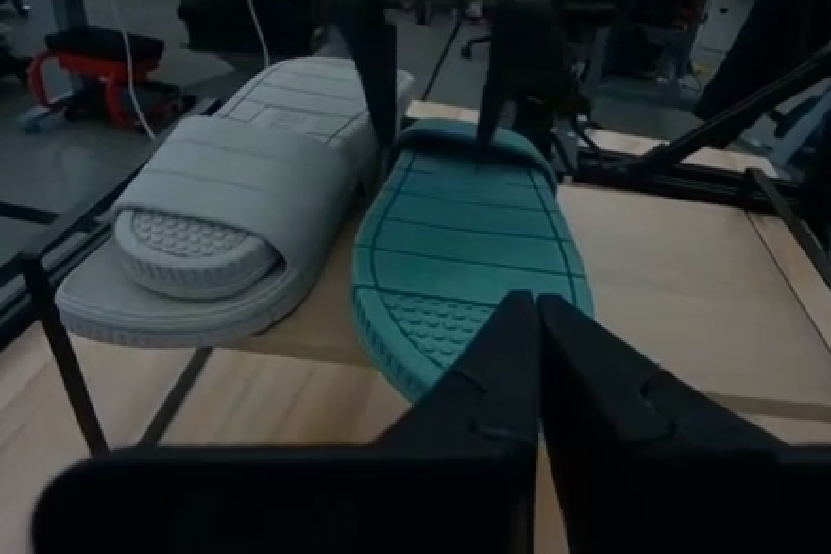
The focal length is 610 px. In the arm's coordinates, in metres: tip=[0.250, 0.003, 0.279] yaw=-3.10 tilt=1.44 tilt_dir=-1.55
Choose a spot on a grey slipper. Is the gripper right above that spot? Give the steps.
Grey slipper: at (221, 214)
Spot straight below the gripper: below the image
Offset right in the image ≈ -0.126 m
Offset up in the image ≈ 0.178 m
Image right, in the arm's axes = (cos(yaw), sin(yaw)) = (cos(-3.10), sin(-3.10)) = (-0.999, -0.042)
Image up, in the arm's axes = (-sin(yaw), cos(yaw)) = (0.042, -0.999)
Move = offset right × image right + offset up × image up = -0.126 × (-0.999, -0.042) + 0.178 × (0.042, -0.999) = (0.133, -0.173) m
Goal = tip + move = (0.250, 0.003) + (0.133, -0.173) = (0.383, -0.170) m
Length of the move = √(0.133² + (-0.173)²) = 0.218 m
Lined up (within 0.02 m)? 0.218 ≥ 0.02, so no
